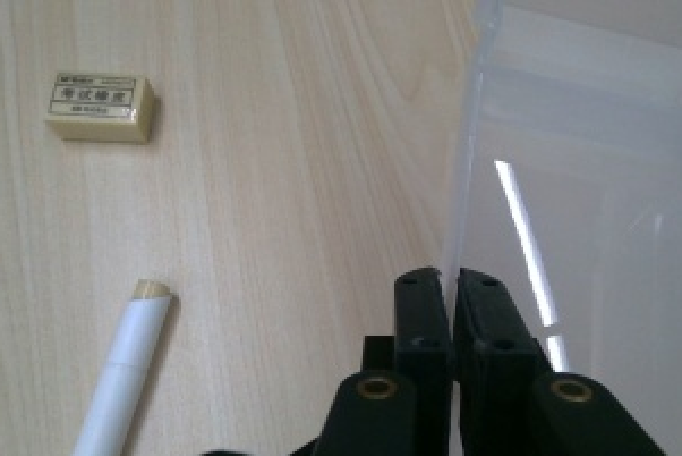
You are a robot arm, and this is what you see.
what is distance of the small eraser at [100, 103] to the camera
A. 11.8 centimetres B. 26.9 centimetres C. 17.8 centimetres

C

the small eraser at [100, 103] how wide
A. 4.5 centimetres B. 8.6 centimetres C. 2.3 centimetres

C

